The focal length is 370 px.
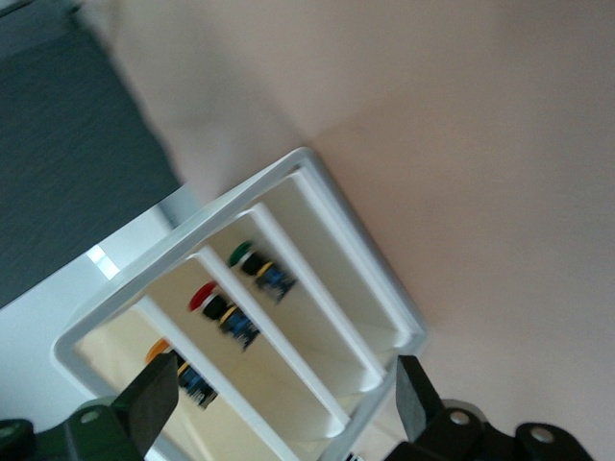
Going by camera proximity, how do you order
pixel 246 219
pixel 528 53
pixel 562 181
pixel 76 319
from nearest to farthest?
pixel 528 53, pixel 562 181, pixel 76 319, pixel 246 219

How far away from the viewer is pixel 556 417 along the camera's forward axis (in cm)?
39.9

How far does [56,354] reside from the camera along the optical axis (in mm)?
270

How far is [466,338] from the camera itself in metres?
0.424

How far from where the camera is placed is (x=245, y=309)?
35.6cm

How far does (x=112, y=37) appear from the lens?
0.572 metres

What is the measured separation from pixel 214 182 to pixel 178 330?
38.1cm

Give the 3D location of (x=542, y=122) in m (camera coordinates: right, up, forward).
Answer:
(0.141, 0.068, 0.224)

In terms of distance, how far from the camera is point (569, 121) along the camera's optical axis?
0.700ft

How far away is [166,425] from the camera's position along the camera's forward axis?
0.327m

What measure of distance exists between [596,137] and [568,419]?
0.324m

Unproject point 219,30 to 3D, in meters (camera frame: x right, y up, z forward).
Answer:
(-0.094, 0.212, 0.383)

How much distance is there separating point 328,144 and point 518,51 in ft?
0.647

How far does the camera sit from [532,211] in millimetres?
266

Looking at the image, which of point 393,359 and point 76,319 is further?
point 393,359

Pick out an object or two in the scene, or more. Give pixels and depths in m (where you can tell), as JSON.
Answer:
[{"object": "green-capped button", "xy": [242, 254], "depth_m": 0.436}, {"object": "orange-capped button", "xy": [158, 350]}, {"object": "cabinet", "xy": [317, 182], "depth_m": 0.405}]

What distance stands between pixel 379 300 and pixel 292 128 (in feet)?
0.741

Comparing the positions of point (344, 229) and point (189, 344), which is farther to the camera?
point (344, 229)
